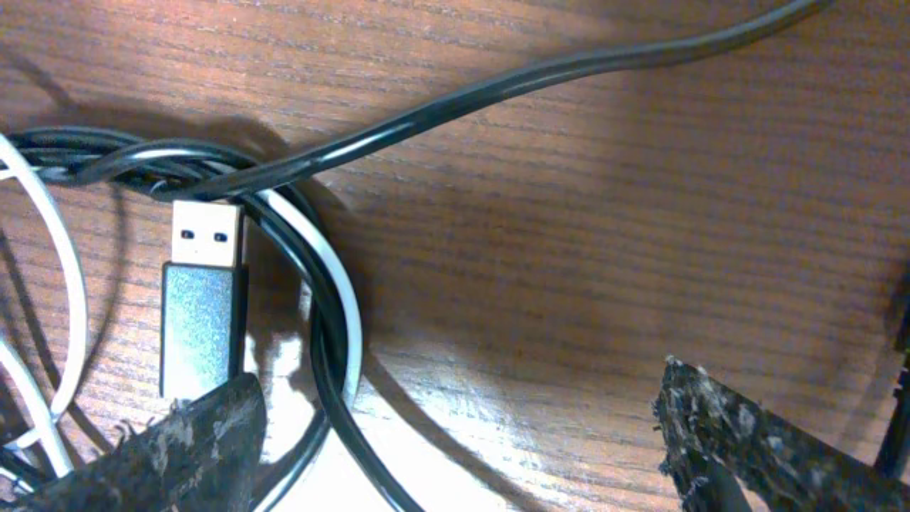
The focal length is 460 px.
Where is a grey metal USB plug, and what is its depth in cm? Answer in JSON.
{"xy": [206, 279], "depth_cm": 9.6}
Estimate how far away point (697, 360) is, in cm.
10.6
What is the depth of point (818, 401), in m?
0.105
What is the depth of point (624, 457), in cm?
10.9
